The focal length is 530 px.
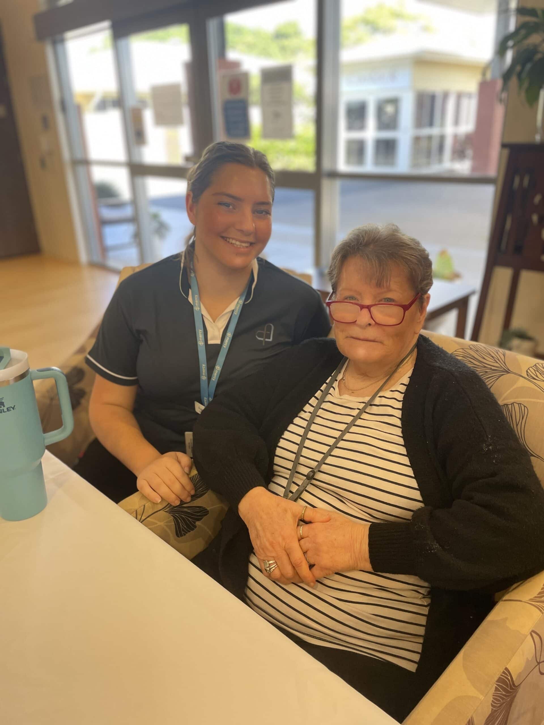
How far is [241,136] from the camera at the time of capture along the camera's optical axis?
402 centimetres

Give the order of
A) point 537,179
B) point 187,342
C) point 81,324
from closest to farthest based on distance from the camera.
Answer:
point 187,342
point 537,179
point 81,324

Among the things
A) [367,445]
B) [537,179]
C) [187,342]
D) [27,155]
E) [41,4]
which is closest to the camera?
[367,445]

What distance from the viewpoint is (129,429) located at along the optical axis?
1.36 metres

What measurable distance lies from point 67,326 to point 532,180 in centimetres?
347

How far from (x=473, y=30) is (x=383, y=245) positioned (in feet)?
8.46

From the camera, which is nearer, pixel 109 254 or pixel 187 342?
pixel 187 342

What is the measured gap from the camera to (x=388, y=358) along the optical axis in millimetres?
1087

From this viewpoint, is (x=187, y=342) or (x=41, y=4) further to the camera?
(x=41, y=4)

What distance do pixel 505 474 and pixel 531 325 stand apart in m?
2.35

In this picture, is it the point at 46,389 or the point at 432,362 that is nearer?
the point at 432,362

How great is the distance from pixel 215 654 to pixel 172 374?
0.79 m

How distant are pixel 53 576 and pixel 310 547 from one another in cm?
46

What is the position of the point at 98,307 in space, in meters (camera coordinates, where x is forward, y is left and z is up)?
(4.80, 1.57, 0.50)

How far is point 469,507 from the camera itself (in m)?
0.90

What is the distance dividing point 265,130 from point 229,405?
10.3 feet

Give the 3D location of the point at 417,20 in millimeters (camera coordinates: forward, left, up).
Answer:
(3119, -858, 2011)

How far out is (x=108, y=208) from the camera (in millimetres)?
6059

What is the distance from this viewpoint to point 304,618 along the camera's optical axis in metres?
1.05

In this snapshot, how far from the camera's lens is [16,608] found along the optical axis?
0.75m

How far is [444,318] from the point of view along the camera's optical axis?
2.85 metres

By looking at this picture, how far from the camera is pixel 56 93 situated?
568cm

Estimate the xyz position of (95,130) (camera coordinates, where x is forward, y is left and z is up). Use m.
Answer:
(5.68, 1.89, 2.49)
